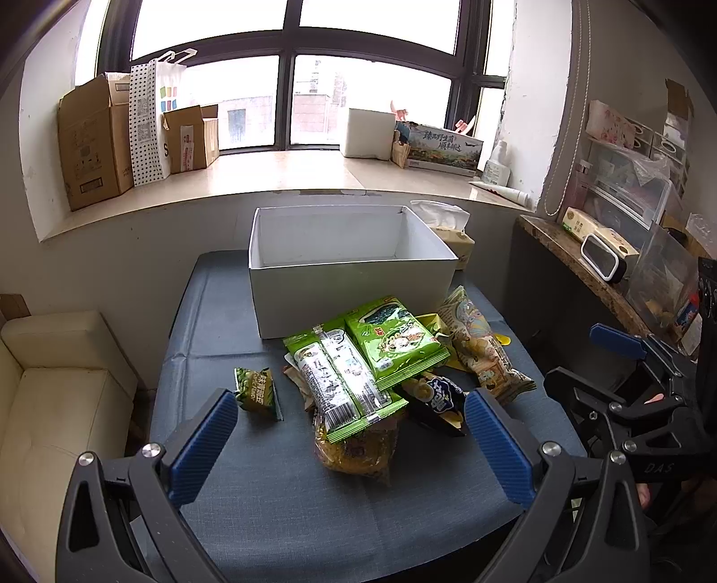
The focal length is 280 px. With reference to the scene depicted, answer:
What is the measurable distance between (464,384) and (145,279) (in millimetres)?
720

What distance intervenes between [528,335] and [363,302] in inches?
45.48

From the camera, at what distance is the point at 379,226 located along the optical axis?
1.742 feet

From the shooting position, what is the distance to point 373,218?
0.518m

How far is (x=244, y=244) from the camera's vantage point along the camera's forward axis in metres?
0.567

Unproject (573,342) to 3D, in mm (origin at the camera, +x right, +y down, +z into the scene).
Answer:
(1095, 159, 1047)

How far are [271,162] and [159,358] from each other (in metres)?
0.712

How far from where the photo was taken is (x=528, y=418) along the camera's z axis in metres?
0.314

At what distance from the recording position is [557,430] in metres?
0.296

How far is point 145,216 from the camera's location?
0.447m

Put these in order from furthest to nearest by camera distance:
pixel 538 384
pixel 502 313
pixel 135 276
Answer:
1. pixel 502 313
2. pixel 135 276
3. pixel 538 384

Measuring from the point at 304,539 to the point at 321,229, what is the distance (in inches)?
19.17

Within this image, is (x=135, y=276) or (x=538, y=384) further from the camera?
(x=135, y=276)

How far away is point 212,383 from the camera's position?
1.036ft

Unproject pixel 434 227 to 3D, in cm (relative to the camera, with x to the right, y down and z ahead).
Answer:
(16.9, -17.5, 54.2)

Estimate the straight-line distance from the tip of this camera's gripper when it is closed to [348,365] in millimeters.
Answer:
148

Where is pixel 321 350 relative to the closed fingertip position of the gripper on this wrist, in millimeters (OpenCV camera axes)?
(-36, 8, 167)

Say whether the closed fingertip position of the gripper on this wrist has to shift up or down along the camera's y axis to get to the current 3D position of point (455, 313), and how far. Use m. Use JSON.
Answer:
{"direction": "up", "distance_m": 0.031}

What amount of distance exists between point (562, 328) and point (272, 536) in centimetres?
147.9

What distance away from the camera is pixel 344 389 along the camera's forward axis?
0.839ft

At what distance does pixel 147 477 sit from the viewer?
5.0 centimetres

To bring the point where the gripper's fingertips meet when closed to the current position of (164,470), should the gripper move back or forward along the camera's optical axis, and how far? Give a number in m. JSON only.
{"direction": "back", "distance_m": 0.074}

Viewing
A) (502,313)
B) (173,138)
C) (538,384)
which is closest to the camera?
(538,384)

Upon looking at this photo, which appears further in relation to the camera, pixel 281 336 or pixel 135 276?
pixel 135 276

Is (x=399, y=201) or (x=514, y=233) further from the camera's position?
(x=514, y=233)

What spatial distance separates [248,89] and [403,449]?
1.165 metres

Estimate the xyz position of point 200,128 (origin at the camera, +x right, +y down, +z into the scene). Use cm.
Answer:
(-45.3, -53.8, 58.7)
